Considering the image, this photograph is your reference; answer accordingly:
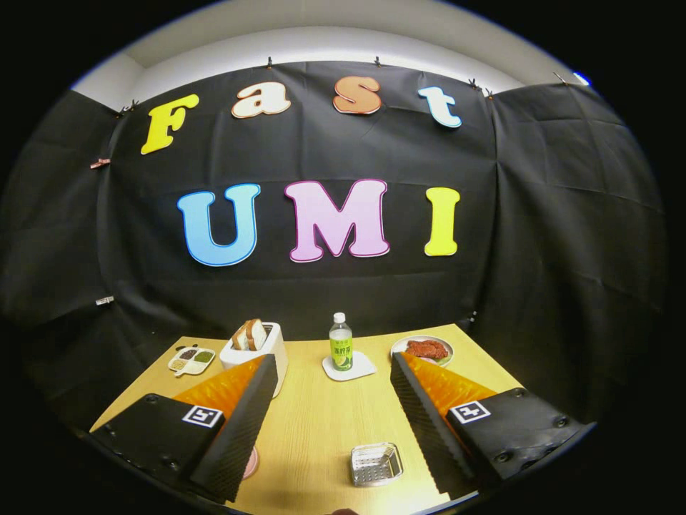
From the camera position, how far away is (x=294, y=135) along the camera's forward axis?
0.713 metres

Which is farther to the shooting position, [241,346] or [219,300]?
[219,300]

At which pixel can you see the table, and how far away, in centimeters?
(315,422), 40.0 centimeters

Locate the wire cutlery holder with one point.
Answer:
(376, 463)

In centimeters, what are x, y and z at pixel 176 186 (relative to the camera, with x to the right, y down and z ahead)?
(-62.9, -32.1, 68.7)

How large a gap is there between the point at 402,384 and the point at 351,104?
974mm

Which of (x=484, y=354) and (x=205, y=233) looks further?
(x=205, y=233)

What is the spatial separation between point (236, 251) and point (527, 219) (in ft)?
3.780

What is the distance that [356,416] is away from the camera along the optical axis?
0.419 m

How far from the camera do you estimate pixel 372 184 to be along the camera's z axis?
777 millimetres

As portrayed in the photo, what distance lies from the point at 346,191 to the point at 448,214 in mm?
410

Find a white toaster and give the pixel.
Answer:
(256, 352)

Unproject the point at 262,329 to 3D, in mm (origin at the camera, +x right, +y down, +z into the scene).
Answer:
(-219, 224, 585)

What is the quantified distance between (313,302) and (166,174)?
2.740ft

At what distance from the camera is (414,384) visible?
0.099 metres

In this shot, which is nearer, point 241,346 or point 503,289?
point 241,346

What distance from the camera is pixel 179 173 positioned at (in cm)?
68.0

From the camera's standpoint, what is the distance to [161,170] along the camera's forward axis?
2.179 feet

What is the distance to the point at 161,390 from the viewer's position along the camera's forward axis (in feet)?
1.383

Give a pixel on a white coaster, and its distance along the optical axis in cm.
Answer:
(362, 368), 61.4 cm

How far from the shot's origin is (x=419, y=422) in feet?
0.259
